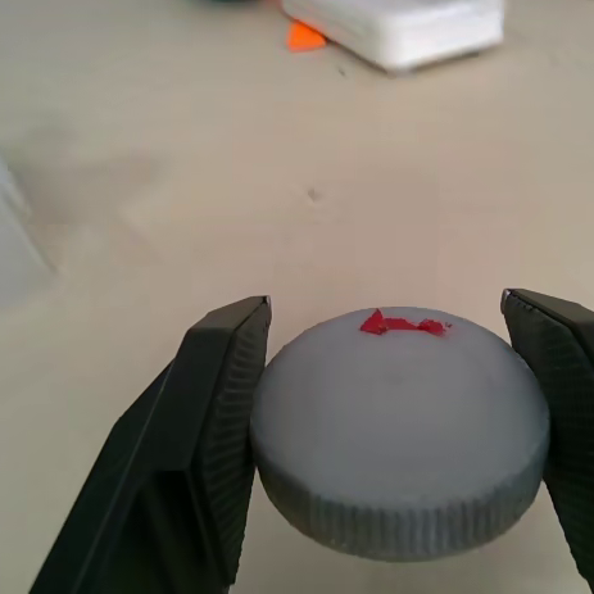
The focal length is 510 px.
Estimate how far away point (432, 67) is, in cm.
31.0
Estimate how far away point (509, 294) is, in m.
0.10
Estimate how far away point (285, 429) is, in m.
0.07
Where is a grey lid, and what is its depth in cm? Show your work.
Location: (402, 440)
Edges: (252, 434), (548, 434)
Size in the image = 548 - 252 = 296 px
True size ~ 4.3 cm
Distance = focal length * true size / size in the image = 510 * 4.3 / 296 = 7.4 cm
